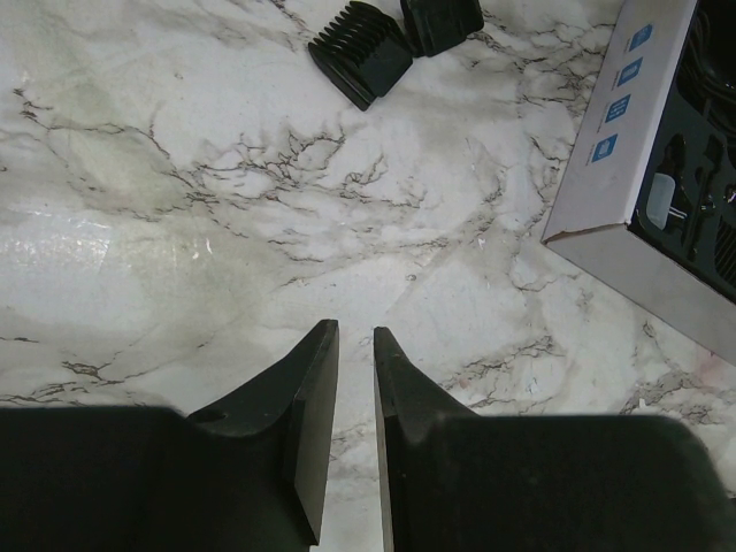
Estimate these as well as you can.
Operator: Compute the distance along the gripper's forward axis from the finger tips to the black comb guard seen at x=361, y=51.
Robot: Approximately 6.5 in
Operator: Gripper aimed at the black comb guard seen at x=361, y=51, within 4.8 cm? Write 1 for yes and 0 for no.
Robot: 1
